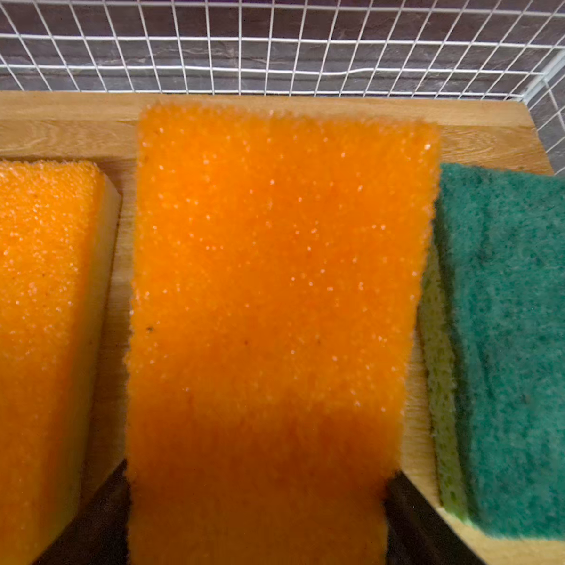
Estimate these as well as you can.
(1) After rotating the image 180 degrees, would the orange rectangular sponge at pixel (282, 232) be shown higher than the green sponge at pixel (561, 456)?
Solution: no
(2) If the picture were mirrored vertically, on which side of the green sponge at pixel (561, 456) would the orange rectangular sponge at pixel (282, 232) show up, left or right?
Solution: left
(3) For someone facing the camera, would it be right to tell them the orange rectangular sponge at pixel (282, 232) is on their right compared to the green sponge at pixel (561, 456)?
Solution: yes
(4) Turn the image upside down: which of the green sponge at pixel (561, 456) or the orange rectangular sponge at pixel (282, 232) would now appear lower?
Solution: the orange rectangular sponge
